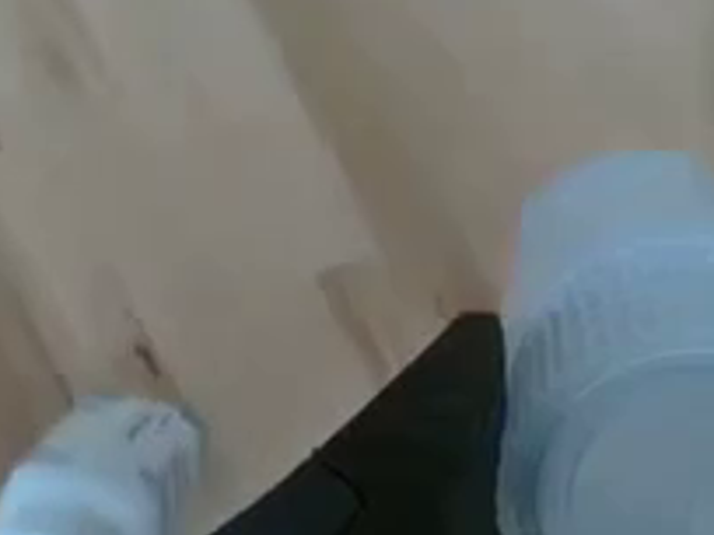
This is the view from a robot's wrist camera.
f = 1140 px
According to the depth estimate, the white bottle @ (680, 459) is 8 centimetres from the camera.
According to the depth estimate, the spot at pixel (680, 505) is 8 centimetres from the camera.
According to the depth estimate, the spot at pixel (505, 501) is 9 centimetres from the camera.
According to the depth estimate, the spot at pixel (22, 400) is 34 centimetres from the camera.
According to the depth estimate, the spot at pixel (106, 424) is 32 centimetres from the camera.
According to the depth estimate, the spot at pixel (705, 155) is 31 centimetres from the camera.
